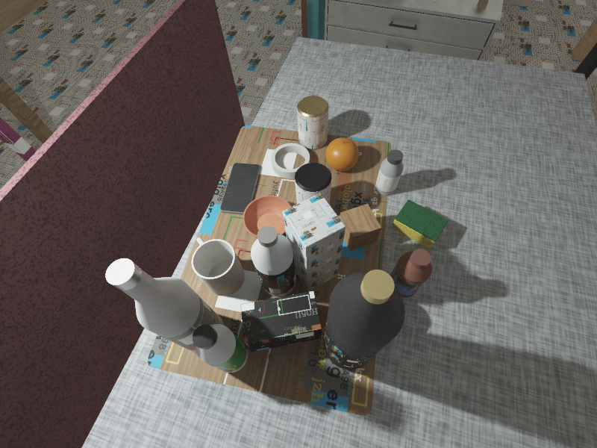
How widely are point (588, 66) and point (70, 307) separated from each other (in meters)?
2.323

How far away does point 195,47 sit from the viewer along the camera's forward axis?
102.7 centimetres

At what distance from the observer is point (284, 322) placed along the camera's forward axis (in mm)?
520

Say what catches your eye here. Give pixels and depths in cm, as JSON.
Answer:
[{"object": "bottle", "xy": [274, 261], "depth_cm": 49.9}, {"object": "mug", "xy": [216, 263], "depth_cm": 65.7}, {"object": "phone", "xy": [240, 187], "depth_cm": 75.1}, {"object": "can", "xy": [313, 181], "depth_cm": 62.4}]

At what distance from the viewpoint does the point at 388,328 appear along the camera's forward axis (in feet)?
1.119

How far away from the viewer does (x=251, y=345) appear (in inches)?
20.55

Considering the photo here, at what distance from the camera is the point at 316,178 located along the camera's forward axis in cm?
62.7

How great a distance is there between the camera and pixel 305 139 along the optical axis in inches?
30.98

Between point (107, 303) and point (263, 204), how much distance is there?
57.5 centimetres

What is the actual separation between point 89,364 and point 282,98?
932 millimetres

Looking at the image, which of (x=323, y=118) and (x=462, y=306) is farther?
(x=323, y=118)

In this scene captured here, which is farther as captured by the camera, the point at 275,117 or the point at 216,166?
the point at 216,166

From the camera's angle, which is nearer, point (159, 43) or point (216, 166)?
point (159, 43)

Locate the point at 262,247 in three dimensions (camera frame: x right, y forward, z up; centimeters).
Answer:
(-5.6, 48.9, -3.6)

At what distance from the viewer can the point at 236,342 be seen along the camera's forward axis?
1.609ft

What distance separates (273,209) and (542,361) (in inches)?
22.53

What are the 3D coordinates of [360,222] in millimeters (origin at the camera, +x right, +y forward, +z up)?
(124, 630, 4)

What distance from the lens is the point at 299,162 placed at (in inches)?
31.28
